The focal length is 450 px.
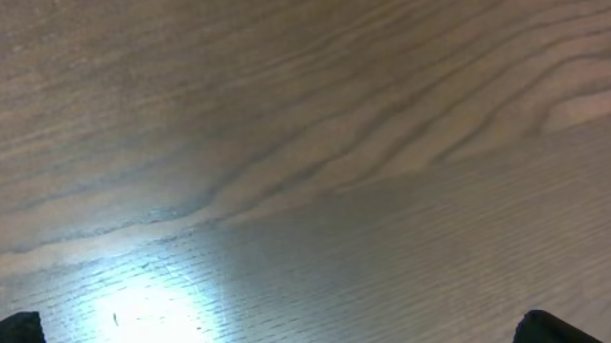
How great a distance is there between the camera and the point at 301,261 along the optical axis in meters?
0.299

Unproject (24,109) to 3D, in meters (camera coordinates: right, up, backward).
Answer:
(-0.162, 0.036, -0.242)

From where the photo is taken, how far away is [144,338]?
11.24 inches

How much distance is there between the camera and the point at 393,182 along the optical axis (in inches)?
11.88

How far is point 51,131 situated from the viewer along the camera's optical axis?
0.812ft

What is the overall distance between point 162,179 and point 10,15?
0.403 ft

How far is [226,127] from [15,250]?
15.1 cm

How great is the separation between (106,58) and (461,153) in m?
0.230

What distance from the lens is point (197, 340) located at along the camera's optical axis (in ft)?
0.965

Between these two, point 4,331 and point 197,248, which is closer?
point 4,331

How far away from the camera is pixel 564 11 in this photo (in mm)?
303

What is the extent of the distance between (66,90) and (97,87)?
0.057ft

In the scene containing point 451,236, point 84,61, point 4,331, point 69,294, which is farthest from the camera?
point 451,236

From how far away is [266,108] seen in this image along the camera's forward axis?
273 mm

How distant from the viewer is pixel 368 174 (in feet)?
0.973

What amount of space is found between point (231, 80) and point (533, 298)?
0.270m

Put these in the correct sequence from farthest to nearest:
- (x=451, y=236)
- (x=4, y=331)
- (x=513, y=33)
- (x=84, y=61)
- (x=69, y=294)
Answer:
(x=451, y=236), (x=513, y=33), (x=69, y=294), (x=84, y=61), (x=4, y=331)

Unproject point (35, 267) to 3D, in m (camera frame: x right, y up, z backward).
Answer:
(-0.169, -0.060, -0.260)

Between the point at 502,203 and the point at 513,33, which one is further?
the point at 502,203

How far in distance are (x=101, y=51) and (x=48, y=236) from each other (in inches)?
4.61

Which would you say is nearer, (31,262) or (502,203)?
(31,262)

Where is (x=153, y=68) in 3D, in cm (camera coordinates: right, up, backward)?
(-8.8, 6.0, -25.4)

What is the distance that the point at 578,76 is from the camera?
0.315 m
